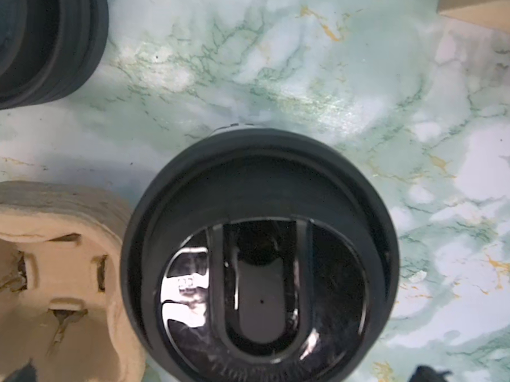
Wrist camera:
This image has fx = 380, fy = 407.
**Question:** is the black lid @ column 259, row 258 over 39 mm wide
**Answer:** Yep.

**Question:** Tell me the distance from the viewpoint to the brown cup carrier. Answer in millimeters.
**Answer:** Roughly 205 mm.

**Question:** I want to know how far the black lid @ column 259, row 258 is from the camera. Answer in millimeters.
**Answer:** Roughly 104 mm.

